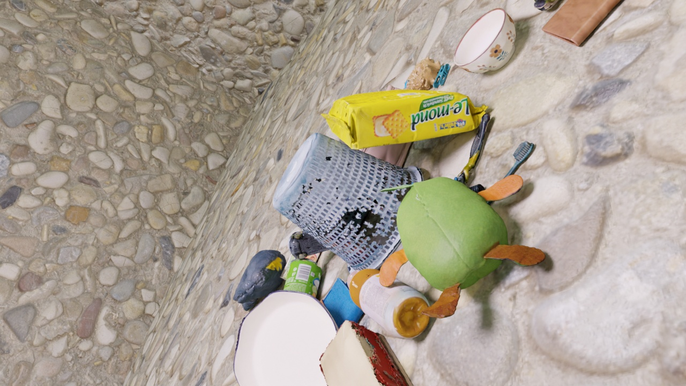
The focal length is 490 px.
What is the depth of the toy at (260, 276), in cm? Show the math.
Opposite edges: (279, 251), (244, 310)
Physical span across the view ≈ 16.0 cm
Apparent span = √((279 - 244)² + (310 - 251)²) = 69 px
Depth = focal length · physical span / apparent span = 490 · 16.0 / 69 = 113.6 cm
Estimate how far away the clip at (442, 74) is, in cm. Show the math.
Opposite edges: (446, 63), (436, 88)
Physical span across the view ≈ 5.5 cm
Apparent span = √((446 - 436)² + (88 - 63)²) = 27 px
Depth = focal length · physical span / apparent span = 490 · 5.5 / 27 = 99.8 cm
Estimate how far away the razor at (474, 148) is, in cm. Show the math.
Opposite edges: (490, 116), (459, 181)
Physical span across the view ≈ 11.1 cm
Apparent span = √((490 - 459)² + (181 - 116)²) = 72 px
Depth = focal length · physical span / apparent span = 490 · 11.1 / 72 = 75.5 cm
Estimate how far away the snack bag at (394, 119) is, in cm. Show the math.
Opposite edges: (329, 128), (485, 105)
Physical span across the view ≈ 26.5 cm
Apparent span = √((485 - 329)² + (128 - 105)²) = 158 px
Depth = focal length · physical span / apparent span = 490 · 26.5 / 158 = 82.2 cm
